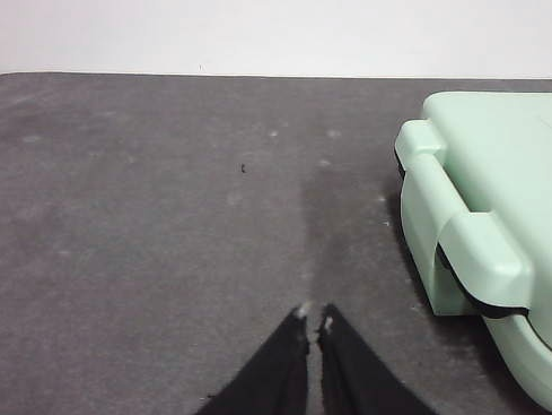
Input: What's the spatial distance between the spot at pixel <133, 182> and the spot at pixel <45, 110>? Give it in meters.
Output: 0.216
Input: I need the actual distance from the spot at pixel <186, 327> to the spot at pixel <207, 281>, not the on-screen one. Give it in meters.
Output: 0.041
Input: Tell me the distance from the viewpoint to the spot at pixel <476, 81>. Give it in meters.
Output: 0.701
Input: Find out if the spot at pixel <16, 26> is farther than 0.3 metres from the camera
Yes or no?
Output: yes
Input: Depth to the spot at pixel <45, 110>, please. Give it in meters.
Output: 0.592
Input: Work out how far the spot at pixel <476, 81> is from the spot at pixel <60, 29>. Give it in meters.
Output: 0.557
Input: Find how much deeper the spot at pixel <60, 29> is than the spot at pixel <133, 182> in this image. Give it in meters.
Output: 0.226
